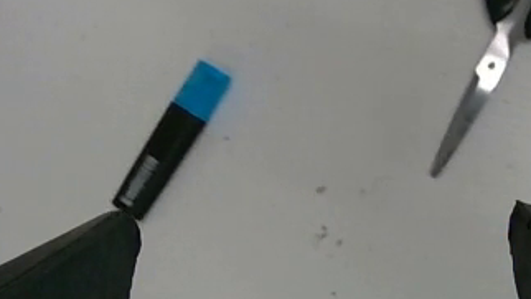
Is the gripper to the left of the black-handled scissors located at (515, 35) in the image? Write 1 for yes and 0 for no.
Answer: 1
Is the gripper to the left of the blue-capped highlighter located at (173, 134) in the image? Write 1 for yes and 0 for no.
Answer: 0
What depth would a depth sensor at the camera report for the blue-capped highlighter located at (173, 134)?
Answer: 15.6 inches
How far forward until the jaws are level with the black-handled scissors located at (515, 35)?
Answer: 8.1 inches
